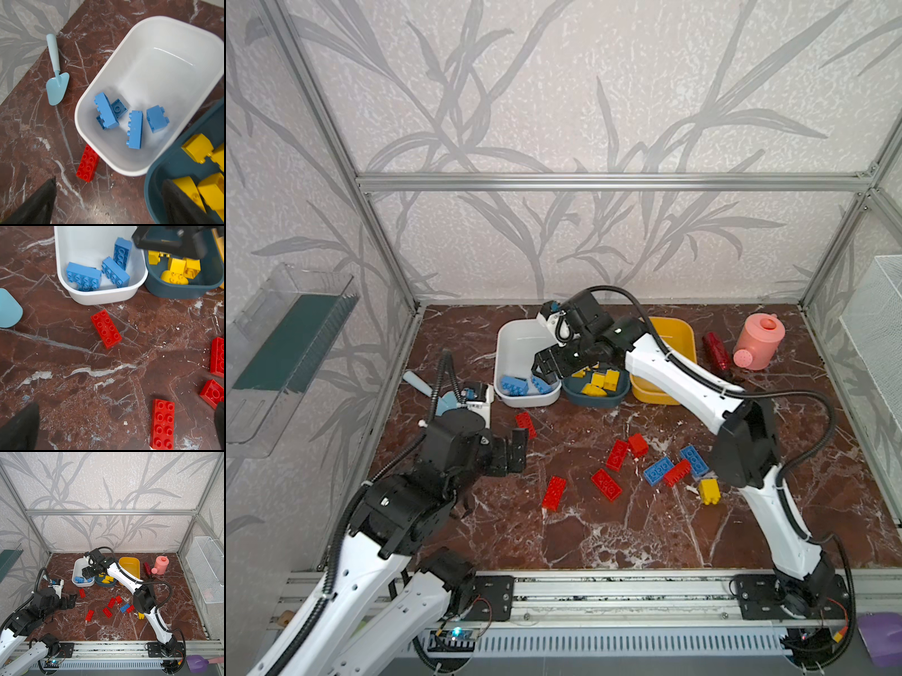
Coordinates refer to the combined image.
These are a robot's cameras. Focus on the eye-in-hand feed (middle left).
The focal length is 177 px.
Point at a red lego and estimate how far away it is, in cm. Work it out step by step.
Location: (162, 424)
Endpoints: (151, 424), (174, 426)
Span in the image = √((174 − 151)² + (426 − 424)²) = 23 px
Physical span ≈ 3.5 cm
Distance from the camera = focal length × physical span ÷ span in the image = 177 × 3.5 ÷ 23 = 26.9 cm
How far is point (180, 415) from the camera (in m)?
0.299
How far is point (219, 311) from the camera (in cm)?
39.2
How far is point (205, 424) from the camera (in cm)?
29.8
